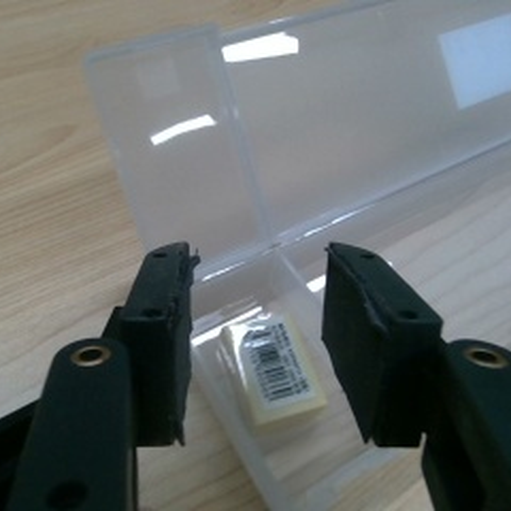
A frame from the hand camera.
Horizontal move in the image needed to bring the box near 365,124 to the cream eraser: left.
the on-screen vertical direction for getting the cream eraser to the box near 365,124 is up
